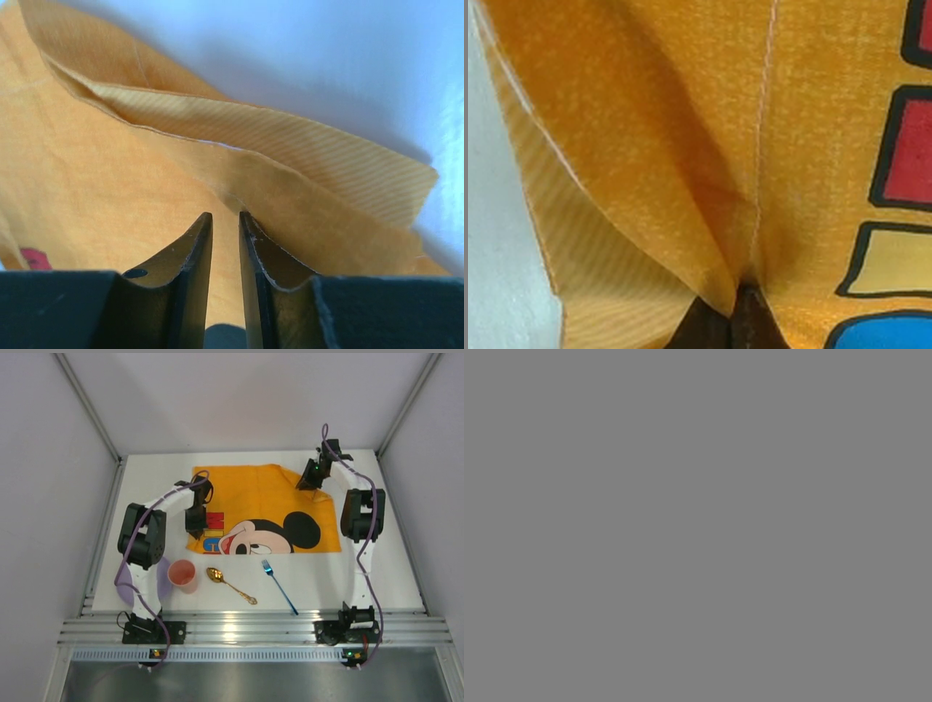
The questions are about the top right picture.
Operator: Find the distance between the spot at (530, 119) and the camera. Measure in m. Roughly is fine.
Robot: About 0.11 m.
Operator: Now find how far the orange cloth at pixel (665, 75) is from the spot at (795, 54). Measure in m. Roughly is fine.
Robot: Around 0.02 m.
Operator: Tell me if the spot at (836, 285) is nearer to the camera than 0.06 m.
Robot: No.
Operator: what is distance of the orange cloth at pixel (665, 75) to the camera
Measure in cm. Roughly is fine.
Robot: About 10 cm from the camera.
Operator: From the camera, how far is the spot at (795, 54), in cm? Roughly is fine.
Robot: It's about 10 cm away.
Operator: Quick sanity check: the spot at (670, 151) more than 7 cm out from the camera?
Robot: Yes.
